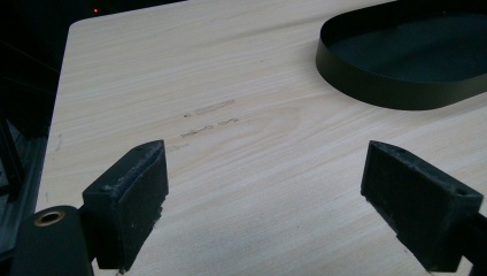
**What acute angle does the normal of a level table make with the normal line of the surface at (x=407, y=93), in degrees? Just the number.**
84

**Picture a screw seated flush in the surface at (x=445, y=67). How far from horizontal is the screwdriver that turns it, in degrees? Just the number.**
90

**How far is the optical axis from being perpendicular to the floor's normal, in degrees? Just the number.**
48

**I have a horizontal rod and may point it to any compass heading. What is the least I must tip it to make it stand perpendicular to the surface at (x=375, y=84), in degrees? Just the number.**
6

